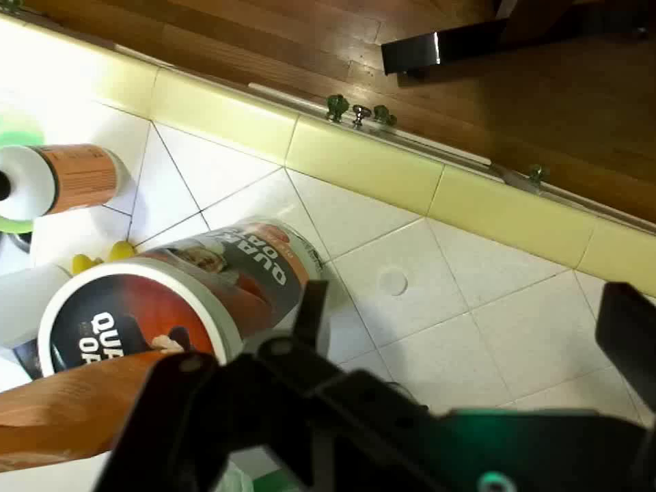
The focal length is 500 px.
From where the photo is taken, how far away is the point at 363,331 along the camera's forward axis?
541mm

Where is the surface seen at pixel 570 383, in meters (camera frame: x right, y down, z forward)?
(0.251, 0.142, 0.498)

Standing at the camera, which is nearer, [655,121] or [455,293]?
[455,293]

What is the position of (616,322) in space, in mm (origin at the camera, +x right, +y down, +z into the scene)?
(86, 23, 143)

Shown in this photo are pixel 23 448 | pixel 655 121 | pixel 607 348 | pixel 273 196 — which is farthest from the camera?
pixel 655 121

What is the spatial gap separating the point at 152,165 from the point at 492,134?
1.003m

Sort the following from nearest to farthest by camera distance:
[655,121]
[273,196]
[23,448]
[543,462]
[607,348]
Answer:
[543,462], [607,348], [23,448], [273,196], [655,121]

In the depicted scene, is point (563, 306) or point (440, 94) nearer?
point (563, 306)

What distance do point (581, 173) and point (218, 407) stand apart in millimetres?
1375

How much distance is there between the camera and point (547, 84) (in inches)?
49.30

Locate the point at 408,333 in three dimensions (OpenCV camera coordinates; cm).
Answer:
(8.7, 9.4, 52.9)

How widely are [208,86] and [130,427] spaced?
19.21 inches

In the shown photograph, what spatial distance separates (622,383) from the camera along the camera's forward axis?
486mm

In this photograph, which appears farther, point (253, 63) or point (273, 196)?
point (253, 63)

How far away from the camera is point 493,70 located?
128.1 centimetres

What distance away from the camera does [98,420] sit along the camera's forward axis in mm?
270

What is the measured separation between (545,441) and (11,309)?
596mm

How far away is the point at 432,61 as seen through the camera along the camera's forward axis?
3.950 ft

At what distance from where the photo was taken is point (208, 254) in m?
0.382

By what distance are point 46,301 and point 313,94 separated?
101.9cm

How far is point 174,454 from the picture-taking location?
0.085 m

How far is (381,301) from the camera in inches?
20.85

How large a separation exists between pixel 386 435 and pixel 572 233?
44.8 centimetres
